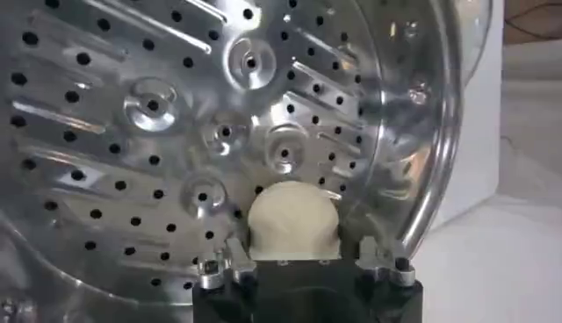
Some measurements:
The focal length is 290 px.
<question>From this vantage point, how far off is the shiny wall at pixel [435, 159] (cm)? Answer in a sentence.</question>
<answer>In camera coordinates, the shiny wall at pixel [435, 159] has a depth of 20.2cm.</answer>
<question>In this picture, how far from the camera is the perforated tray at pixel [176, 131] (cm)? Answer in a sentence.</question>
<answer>The perforated tray at pixel [176, 131] appears at a camera distance of 19.4cm.</answer>
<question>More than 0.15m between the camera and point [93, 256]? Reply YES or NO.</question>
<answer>YES.</answer>
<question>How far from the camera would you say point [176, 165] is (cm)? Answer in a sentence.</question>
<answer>In camera coordinates, point [176, 165] has a depth of 20.1cm.</answer>
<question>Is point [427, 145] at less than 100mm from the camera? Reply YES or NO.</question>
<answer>NO.</answer>
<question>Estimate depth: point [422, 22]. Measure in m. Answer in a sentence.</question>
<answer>Along the camera's viewing axis, point [422, 22] is 0.183m out.</answer>
